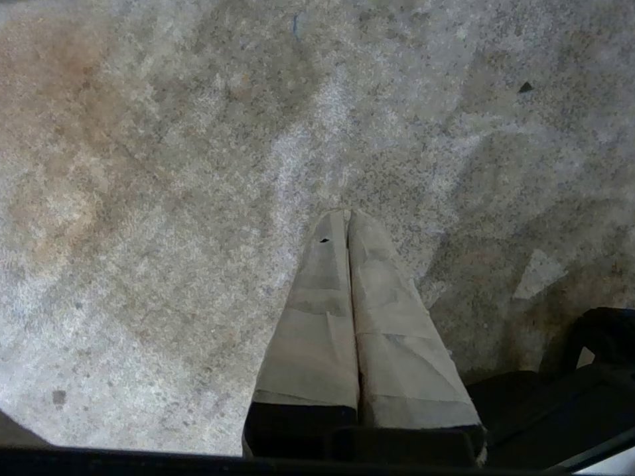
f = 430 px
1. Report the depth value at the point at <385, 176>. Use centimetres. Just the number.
47.8
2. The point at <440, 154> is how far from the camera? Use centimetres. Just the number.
47.3
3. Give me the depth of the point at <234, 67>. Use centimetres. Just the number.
45.2
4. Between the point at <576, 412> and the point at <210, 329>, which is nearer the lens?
point at <576, 412>
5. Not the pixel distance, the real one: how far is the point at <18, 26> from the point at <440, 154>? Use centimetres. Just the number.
46.6
